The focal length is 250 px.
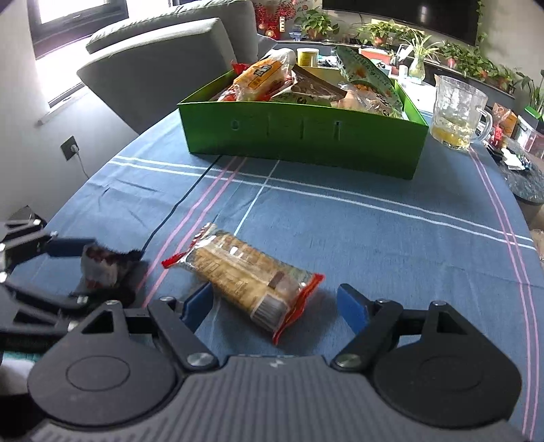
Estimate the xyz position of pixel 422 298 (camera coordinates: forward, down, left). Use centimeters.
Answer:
(15.7, 5.3, -10.8)

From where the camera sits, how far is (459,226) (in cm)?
20.2

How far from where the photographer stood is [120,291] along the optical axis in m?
0.153

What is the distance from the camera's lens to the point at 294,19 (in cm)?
178.4

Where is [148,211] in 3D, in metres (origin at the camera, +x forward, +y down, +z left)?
(0.232, -0.015, 0.127)

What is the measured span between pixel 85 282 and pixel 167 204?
4.58 inches

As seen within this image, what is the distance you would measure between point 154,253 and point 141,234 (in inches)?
1.21

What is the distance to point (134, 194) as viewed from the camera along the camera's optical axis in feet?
0.827

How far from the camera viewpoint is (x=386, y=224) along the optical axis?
0.208 m

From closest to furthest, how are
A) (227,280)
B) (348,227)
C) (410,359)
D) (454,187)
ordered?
(410,359)
(227,280)
(348,227)
(454,187)

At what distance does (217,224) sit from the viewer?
0.708 ft

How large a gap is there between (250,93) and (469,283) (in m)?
0.292

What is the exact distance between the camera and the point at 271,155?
0.278m

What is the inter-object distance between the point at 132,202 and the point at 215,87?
20.6cm

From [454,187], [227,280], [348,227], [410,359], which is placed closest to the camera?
[410,359]

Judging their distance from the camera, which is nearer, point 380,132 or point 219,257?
point 219,257

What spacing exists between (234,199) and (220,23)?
0.517 m

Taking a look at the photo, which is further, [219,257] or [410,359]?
[219,257]

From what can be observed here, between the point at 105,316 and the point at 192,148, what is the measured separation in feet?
0.860

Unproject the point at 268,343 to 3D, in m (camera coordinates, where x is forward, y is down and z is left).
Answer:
(0.144, 0.072, 0.004)

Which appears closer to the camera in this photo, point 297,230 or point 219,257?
point 219,257

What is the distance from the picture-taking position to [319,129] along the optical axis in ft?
0.783

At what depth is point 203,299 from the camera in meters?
0.117
